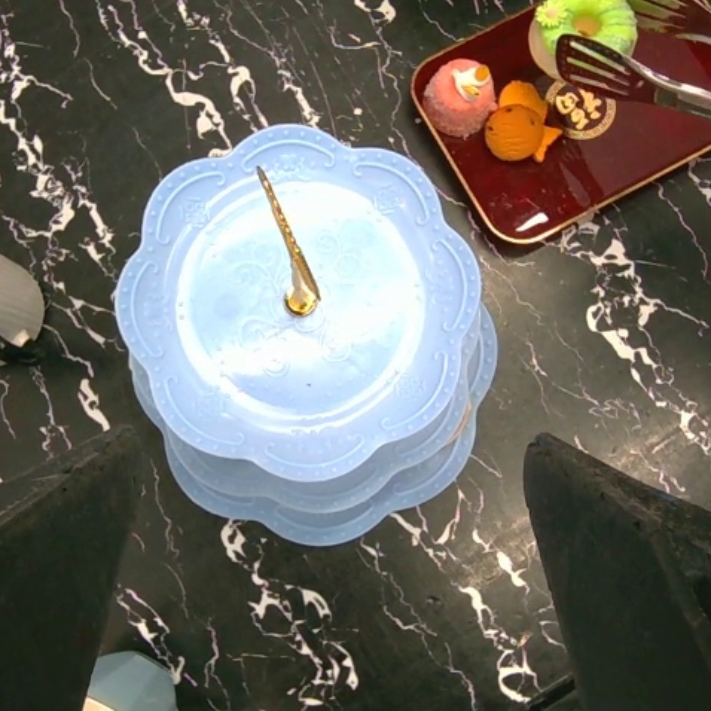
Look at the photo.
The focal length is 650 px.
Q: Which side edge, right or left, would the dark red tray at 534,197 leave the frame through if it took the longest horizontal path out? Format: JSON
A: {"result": "left"}
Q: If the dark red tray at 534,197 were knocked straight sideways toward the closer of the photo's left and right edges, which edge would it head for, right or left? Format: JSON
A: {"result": "right"}
